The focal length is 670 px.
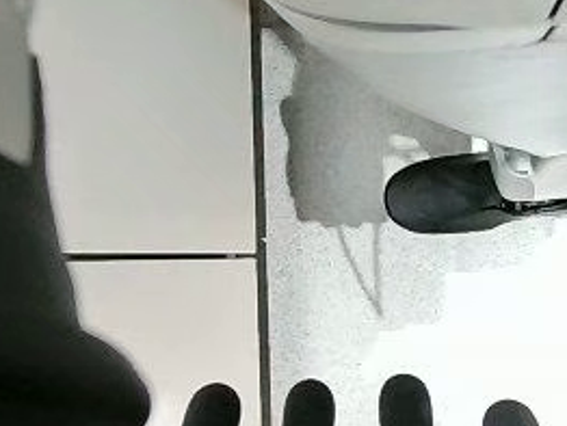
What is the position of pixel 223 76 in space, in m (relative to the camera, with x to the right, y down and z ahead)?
(-0.041, -0.095, 0.501)

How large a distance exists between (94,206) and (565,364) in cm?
40.2

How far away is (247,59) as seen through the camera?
0.549 m

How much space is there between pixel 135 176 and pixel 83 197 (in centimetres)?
5.1

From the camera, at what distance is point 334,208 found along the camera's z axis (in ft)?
1.951

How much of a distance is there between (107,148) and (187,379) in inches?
6.10

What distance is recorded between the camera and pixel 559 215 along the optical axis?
1.828 feet

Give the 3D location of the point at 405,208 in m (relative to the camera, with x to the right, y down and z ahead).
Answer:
(0.099, -0.002, 0.536)

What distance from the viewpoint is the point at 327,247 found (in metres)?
0.591

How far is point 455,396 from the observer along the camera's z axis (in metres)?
0.550

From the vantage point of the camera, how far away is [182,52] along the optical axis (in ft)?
1.440

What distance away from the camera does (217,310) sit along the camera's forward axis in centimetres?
47.0

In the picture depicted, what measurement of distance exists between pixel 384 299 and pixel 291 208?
11.5 cm

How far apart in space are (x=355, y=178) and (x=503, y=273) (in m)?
0.151

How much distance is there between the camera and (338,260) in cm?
58.8

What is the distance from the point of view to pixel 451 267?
0.568 meters

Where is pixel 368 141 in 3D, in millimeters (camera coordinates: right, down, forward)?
(77, -61, 599)
